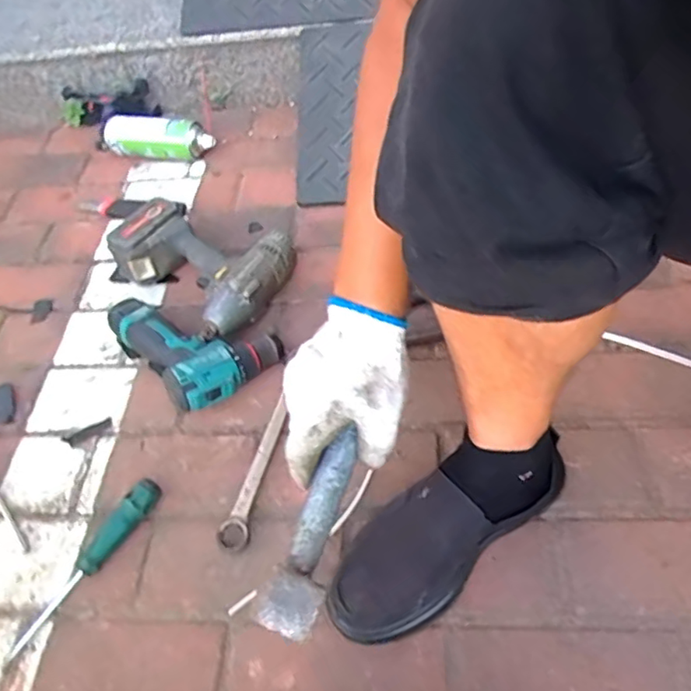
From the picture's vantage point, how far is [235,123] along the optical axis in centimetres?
105.6

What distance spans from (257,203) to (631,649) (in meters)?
0.756

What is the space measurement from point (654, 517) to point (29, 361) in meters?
0.765

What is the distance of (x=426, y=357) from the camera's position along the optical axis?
71.7 centimetres

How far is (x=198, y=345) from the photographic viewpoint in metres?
0.706

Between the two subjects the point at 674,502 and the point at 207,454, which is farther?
the point at 207,454

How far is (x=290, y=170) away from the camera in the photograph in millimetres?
1002

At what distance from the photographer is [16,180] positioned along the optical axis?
109.7 centimetres

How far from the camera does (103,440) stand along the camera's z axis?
2.267ft

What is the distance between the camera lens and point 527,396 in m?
0.411

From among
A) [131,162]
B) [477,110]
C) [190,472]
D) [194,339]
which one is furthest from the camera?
[131,162]

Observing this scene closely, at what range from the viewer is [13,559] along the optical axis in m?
0.611

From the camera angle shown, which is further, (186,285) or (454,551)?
(186,285)

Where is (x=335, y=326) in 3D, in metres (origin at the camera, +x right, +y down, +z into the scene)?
(-0.007, -0.015, 0.447)

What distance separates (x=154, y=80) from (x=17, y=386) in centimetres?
61.3

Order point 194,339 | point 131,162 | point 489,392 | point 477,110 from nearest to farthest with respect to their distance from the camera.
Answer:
point 477,110 → point 489,392 → point 194,339 → point 131,162

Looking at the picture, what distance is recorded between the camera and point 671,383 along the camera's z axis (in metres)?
0.651

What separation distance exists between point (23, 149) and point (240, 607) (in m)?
0.958

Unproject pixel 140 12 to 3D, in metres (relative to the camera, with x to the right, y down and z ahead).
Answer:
(-0.383, -0.622, 1.095)

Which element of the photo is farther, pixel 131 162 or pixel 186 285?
pixel 131 162

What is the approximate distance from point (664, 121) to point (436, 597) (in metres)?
0.411

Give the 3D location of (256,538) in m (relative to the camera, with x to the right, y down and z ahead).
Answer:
(-0.089, 0.194, 0.589)

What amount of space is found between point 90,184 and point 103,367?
0.427m
